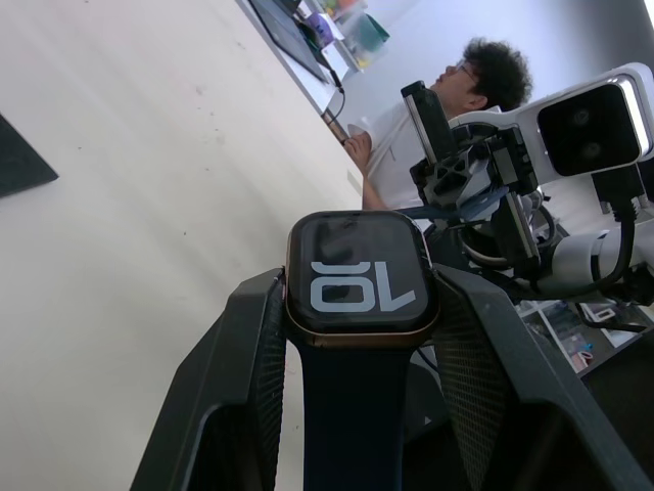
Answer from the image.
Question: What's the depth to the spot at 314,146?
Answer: 511 mm

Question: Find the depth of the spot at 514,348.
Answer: 62 mm

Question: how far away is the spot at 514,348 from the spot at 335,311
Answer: 36 mm

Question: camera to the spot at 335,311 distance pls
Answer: 85 mm

